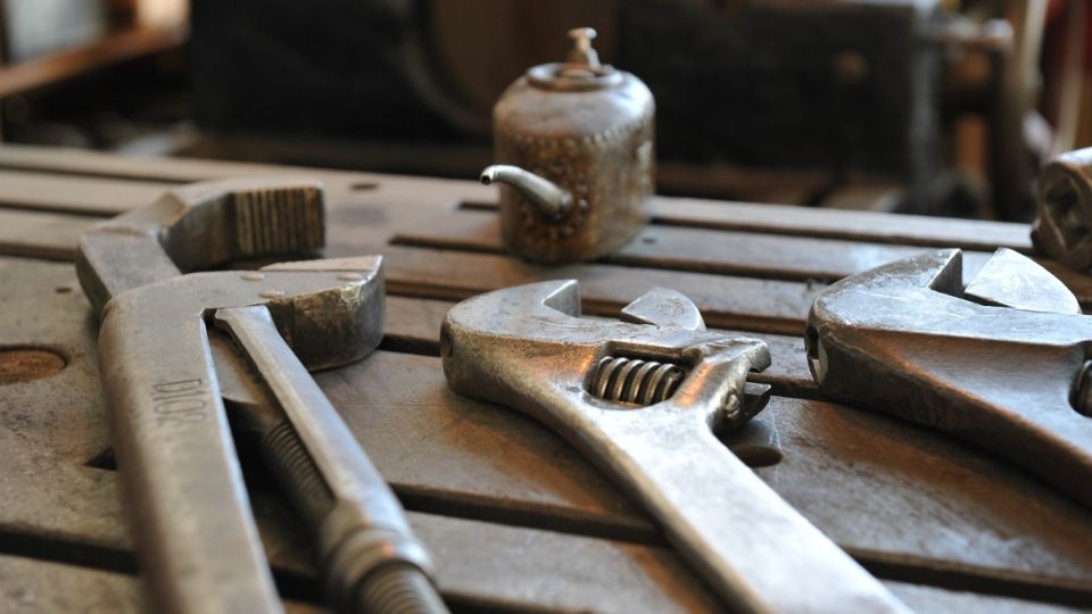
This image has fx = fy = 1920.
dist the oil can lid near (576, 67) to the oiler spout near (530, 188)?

6.6 cm.

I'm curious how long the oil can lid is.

2.9 cm.

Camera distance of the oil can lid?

64.6 cm.

